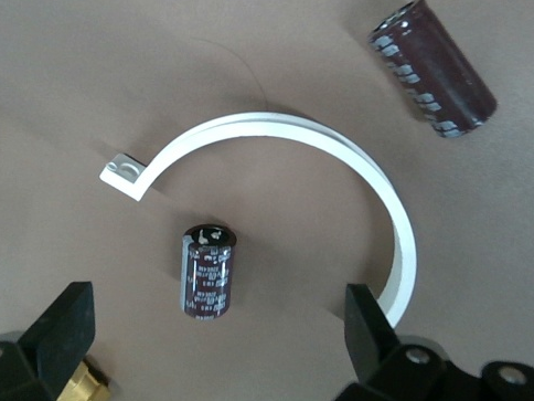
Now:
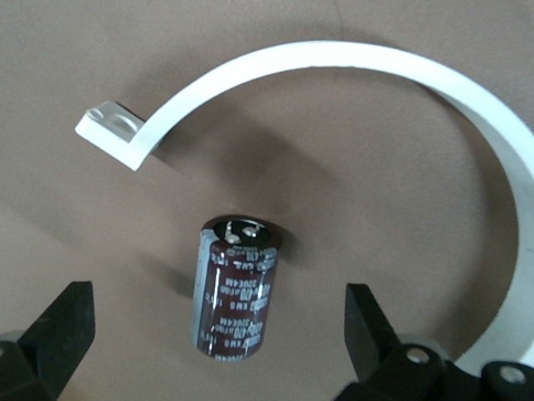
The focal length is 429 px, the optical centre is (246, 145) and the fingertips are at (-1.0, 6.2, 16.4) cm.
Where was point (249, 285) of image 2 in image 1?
[214, 270]
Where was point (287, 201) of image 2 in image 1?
[240, 213]
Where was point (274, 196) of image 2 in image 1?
[231, 210]
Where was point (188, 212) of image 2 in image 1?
[175, 223]
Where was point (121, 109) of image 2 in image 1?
[128, 159]
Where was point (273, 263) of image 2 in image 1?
[229, 255]
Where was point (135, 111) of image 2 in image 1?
[137, 158]
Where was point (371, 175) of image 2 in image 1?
[293, 197]
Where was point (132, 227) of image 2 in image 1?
[139, 234]
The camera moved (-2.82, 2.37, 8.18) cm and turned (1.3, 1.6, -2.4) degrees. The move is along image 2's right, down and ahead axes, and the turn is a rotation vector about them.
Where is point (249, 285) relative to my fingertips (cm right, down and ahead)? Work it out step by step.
Same point in image 1: (214, 270)
Lens distortion: small
Without the rotation = (214, 270) rotated by (-1.3, -1.6, 2.4) degrees = (196, 279)
Parallax in x = 196 - 249 = -53 px
Pixels from centre = 196 - 246 = -50 px
Depth = (focal length · move right - pixels from centre · move ahead) / parallax = (429 · (-2.82) - (-50) · 8.18) / (-53) = (-1209.78 - (-409)) / (-53) = -800.78 / (-53) = 15.1 cm
Right of the camera = (x - centre x) · depth / focal length = (249 - 246) · 15.1 / 429 = 0.1 cm
Down from the camera = (y - centre y) · depth / focal length = (285 - 145) · 15.1 / 429 = 4.9 cm
From the fingertips = (right, down, depth) - fingertips = (0.1, 4.9, 15.1) - (-1.0, 6.2, 16.4) = (1.1, -1.3, -1.3) cm
Between the fingers? maybe
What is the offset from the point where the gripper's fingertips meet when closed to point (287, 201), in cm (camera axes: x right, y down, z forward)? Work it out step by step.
Same point in image 1: (240, 213)
Lens distortion: small
Without the rotation = (240, 213) rotated by (-1.3, -1.6, 2.4) degrees = (225, 223)
Parallax in x = 225 - 287 = -62 px
Pixels from centre = 225 - 246 = -21 px
Depth = (focal length · move right - pixels from centre · move ahead) / parallax = (429 · (-2.82) - (-21) · 8.18) / (-62) = (-1209.78 - (-171.78)) / (-62) = -1038 / (-62) = 16.7 cm
Right of the camera = (x - centre x) · depth / focal length = (287 - 246) · 16.7 / 429 = 1.6 cm
Down from the camera = (y - centre y) · depth / focal length = (201 - 145) · 16.7 / 429 = 2.2 cm
From the fingertips = (right, down, depth) - fingertips = (1.6, 2.2, 16.7) - (-1.0, 6.2, 16.4) = (2.6, -4.0, 0.3) cm
Between the fingers? no
